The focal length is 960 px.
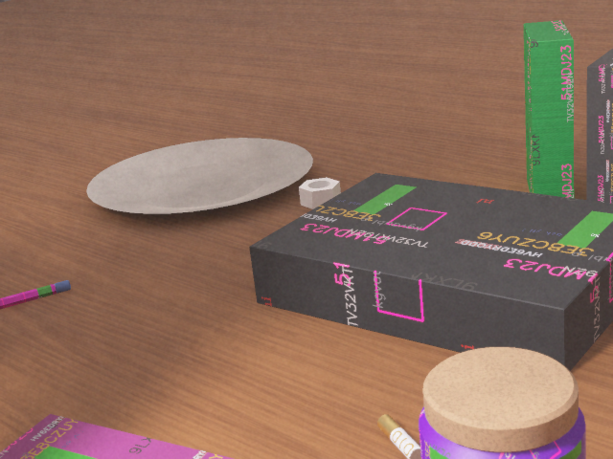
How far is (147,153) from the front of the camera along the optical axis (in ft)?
3.970

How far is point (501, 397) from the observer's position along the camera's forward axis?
1.382ft

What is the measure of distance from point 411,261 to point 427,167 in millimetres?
382

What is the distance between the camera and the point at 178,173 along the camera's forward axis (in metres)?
1.168

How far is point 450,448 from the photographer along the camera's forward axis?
419 mm

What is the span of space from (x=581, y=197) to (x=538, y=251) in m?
0.264

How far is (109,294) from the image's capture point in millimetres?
871

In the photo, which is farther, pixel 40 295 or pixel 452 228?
pixel 40 295

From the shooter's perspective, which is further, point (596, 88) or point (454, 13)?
point (454, 13)

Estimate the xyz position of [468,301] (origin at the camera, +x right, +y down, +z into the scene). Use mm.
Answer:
(115, 51, 685)

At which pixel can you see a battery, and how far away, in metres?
(399, 437), 0.600 metres

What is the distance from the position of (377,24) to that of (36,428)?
1.496 m

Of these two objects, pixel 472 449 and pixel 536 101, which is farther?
pixel 536 101

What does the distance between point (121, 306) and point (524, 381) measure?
1.599 ft

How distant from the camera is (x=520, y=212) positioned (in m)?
0.805

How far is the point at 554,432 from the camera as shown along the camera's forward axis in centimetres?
40.8

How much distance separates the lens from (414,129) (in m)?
1.248

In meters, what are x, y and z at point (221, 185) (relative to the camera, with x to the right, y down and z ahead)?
(-0.097, -0.050, 1.107)
